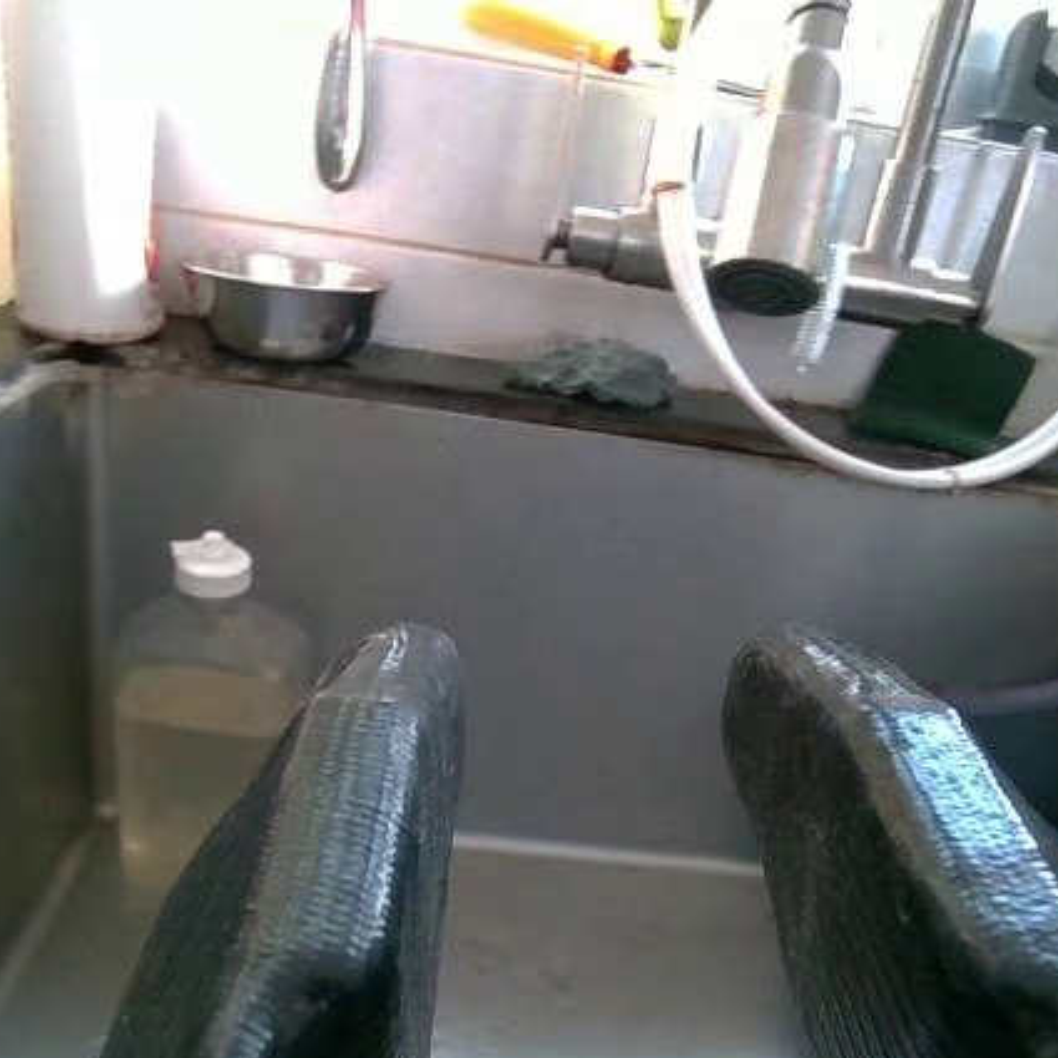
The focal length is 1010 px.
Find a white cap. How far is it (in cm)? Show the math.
Position in the image: (210, 566)
Edges: (176, 570), (250, 560)
Apparent span = √((250 − 176)² + (570 − 560)²) = 75 px
Actual span ≈ 2.7 cm
Distance from the camera = focal length × actual span ÷ apparent span = 1010 × 2.7 ÷ 75 = 36.4 cm
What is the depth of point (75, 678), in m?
0.415
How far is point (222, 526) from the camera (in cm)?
42.0
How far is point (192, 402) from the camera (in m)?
0.400
